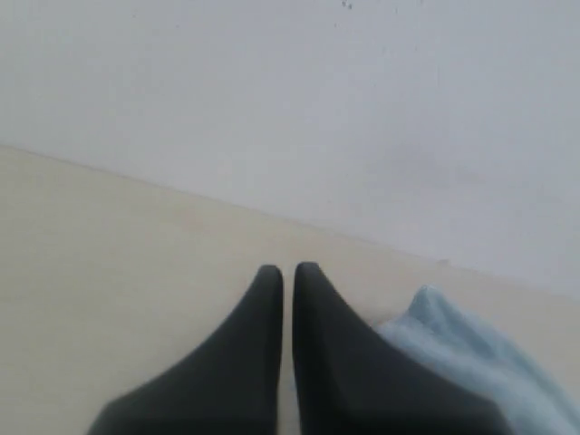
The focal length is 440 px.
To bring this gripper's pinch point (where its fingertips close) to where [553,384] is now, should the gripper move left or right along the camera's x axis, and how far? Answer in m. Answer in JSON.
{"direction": "right", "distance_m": 0.302}

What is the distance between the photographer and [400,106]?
2.081 feet

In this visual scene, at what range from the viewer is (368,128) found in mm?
648

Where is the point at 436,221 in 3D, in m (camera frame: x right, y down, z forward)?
(0.236, 0.039, 0.713)

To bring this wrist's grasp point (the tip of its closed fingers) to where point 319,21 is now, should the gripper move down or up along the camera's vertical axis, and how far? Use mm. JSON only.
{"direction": "up", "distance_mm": 261}

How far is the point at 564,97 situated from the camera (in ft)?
2.06

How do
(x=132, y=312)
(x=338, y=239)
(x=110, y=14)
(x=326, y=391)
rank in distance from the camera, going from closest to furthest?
(x=326, y=391) → (x=132, y=312) → (x=110, y=14) → (x=338, y=239)

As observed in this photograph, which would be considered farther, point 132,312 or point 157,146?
point 157,146

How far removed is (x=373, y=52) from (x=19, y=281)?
49.0 cm

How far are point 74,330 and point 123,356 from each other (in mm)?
50

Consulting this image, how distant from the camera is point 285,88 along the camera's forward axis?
62.3 cm

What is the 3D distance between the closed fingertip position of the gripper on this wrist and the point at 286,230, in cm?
56.3

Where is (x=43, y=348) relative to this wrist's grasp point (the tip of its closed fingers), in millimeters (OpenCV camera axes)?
(-194, 87, 234)

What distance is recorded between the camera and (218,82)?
61.8cm

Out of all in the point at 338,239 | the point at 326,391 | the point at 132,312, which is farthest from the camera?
the point at 338,239

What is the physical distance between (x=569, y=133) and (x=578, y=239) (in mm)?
188

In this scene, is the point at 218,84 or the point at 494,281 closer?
the point at 218,84

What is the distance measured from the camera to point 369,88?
62.4 centimetres

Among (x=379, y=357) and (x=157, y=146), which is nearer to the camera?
(x=379, y=357)

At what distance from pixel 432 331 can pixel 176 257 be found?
29.7 cm

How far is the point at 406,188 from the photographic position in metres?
0.69

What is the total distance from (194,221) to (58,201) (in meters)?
0.17

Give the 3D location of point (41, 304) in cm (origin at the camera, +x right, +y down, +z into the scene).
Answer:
(-21.7, 9.4, 39.6)

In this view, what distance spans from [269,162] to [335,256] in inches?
6.70

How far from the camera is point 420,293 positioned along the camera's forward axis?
52.2cm

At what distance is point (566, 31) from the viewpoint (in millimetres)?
589

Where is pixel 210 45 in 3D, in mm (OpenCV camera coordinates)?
(-103, -202, 596)
